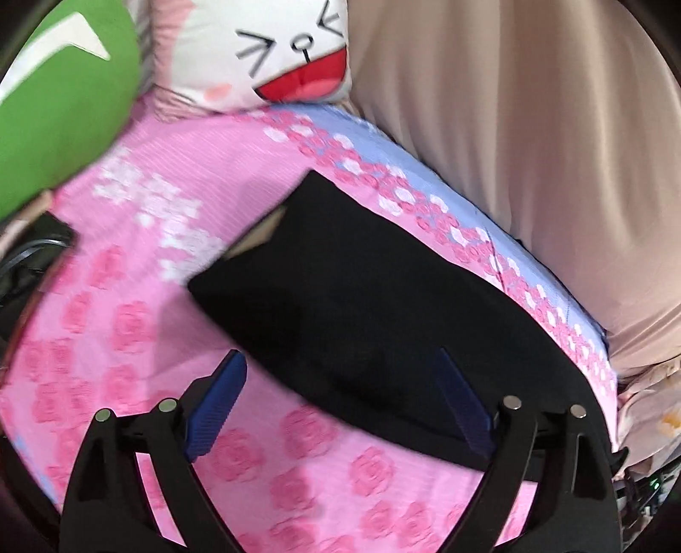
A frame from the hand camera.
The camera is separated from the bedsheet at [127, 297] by 13.6 centimetres.
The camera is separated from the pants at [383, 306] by 21.1 centimetres.
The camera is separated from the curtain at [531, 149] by 31.0 centimetres.
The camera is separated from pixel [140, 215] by 17.4 centimetres.
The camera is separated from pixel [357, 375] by 16.8 centimetres.
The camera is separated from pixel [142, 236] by 16.5 centimetres.
